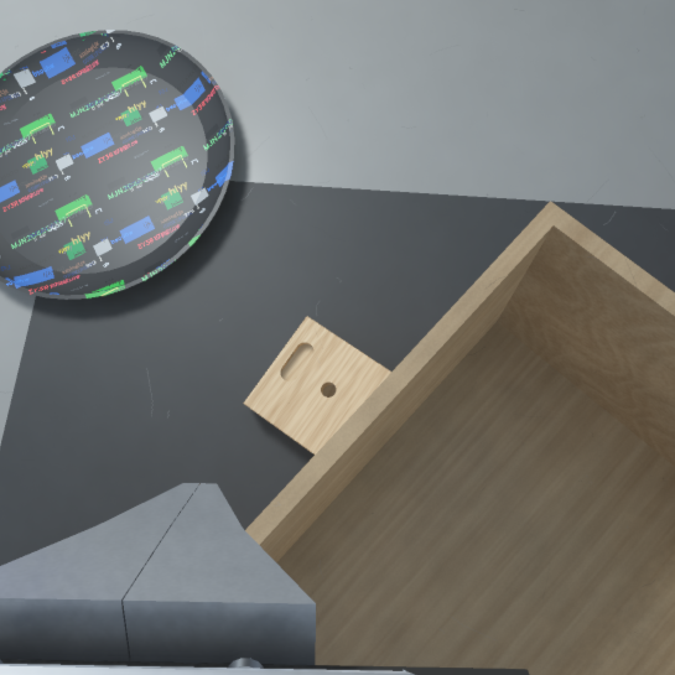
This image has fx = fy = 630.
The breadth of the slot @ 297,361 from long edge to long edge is 0.4 inches.
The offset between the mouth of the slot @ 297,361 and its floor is 0.2 inches.
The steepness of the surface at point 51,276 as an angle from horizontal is 27 deg.
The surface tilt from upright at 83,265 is 90 deg.
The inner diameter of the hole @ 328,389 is 0.4 inches.
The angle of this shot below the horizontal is 75 deg.
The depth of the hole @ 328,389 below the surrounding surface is 0.4 inches.
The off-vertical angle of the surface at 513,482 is 90 deg.
